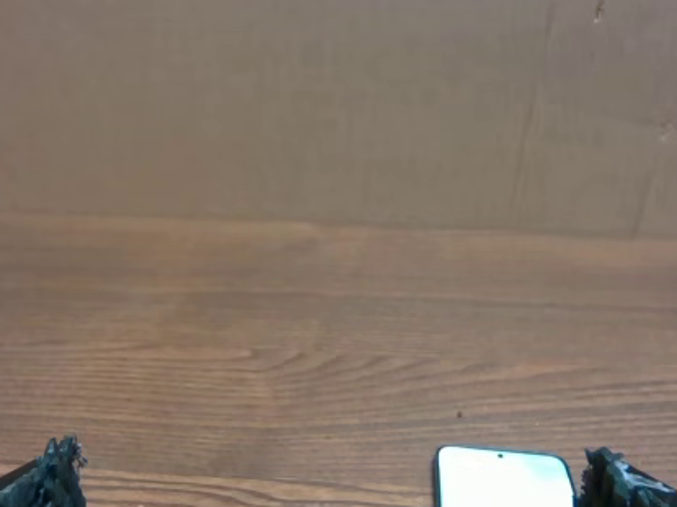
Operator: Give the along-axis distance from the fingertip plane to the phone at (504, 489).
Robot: Looks like 5.7 inches.
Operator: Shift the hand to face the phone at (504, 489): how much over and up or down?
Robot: Correction is 3.7 inches to the right and 6.1 inches down.
